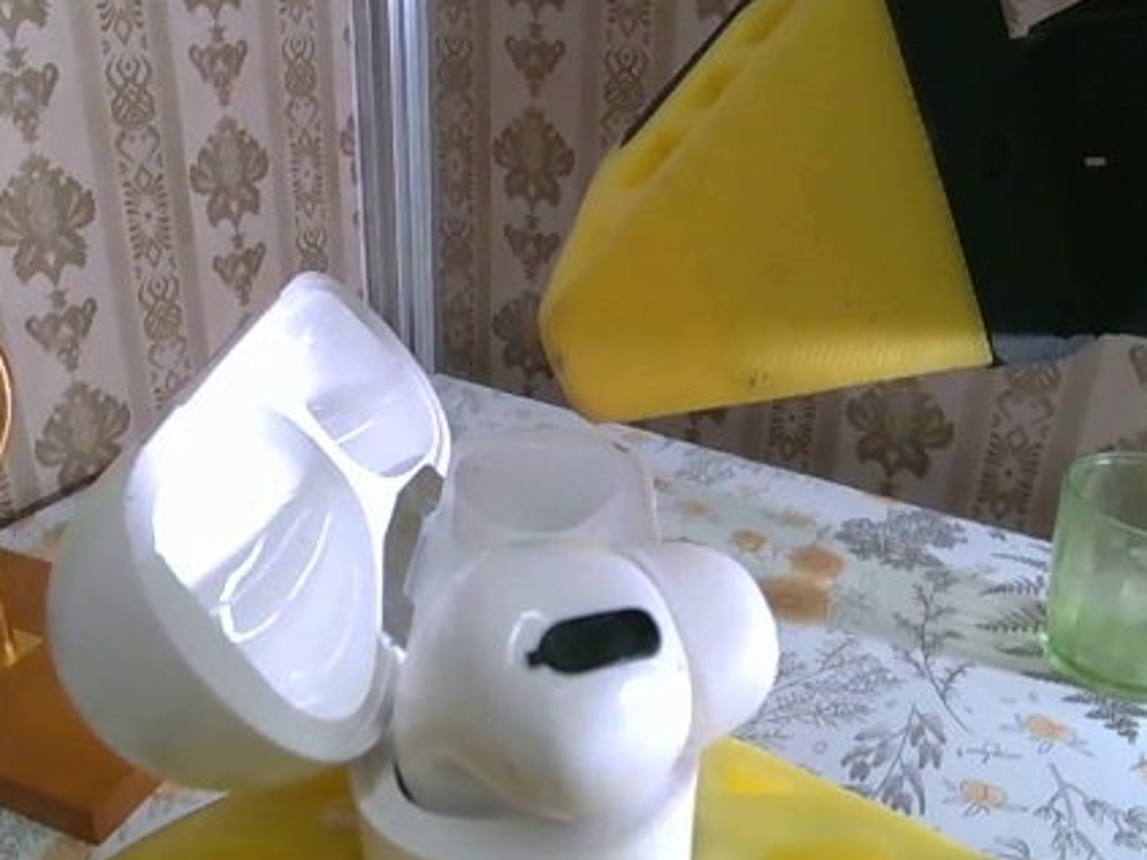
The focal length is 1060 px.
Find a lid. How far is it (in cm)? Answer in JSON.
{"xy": [226, 655], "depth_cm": 5.3}
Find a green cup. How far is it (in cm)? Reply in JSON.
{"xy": [1142, 641], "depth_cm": 45.9}
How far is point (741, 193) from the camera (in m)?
0.125
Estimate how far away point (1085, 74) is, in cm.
13.3
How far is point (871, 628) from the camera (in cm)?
52.3
